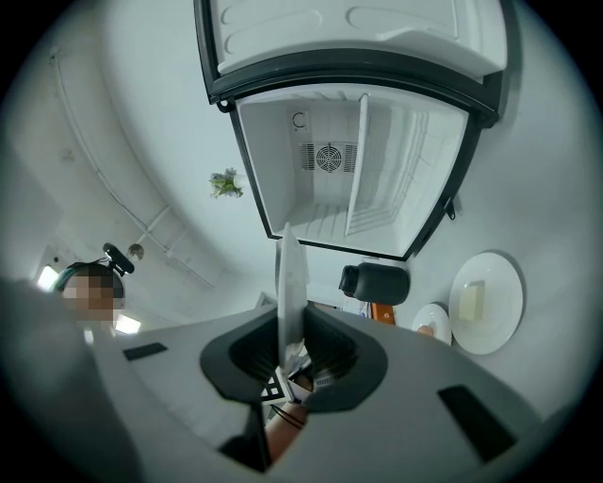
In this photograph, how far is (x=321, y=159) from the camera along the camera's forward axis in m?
0.441

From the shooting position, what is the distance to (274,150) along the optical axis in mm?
363

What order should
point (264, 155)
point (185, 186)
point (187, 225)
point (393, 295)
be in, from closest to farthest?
point (264, 155)
point (393, 295)
point (185, 186)
point (187, 225)

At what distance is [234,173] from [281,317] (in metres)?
0.654

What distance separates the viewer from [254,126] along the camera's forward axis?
261mm

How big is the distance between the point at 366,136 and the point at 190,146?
1110 millimetres

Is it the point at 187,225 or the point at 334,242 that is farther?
the point at 187,225

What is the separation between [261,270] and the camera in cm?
212.4

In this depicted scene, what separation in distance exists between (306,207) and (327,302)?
2166 millimetres

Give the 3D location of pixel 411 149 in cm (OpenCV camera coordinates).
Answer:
(32.1, -25.6, 31.1)

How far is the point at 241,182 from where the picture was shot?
544 mm

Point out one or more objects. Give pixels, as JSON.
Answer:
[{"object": "plate", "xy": [289, 274]}]

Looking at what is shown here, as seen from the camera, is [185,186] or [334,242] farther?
[185,186]

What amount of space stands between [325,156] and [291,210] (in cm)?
23.1

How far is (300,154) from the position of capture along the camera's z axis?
1.475 feet

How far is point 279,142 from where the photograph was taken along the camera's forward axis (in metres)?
0.374

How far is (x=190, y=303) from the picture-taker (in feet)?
7.236

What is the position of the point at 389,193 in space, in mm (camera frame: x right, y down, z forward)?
(318, -157, 448)
